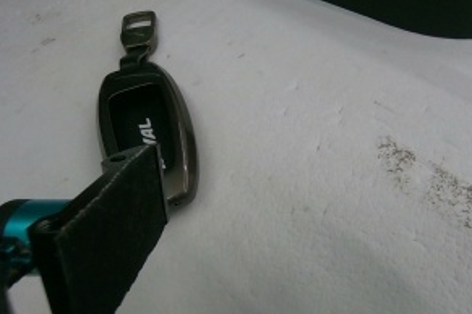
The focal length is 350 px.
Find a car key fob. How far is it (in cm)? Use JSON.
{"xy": [143, 117], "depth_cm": 17.0}
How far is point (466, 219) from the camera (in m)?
0.145
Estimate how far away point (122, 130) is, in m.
0.163
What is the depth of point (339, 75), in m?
0.199
